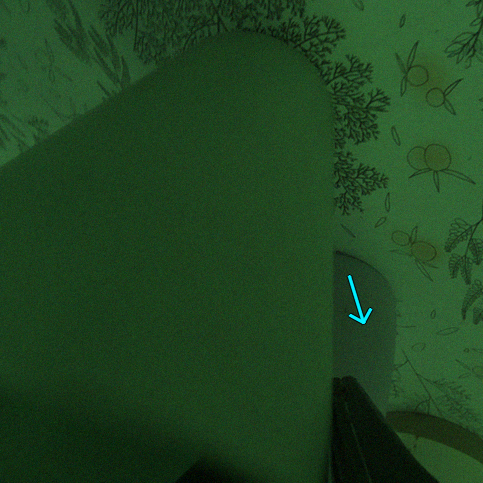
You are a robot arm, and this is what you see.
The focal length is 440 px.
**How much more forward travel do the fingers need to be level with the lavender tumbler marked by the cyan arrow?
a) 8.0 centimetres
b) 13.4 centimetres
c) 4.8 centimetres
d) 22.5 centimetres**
a)

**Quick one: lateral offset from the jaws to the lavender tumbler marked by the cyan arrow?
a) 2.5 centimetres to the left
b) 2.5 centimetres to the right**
b)

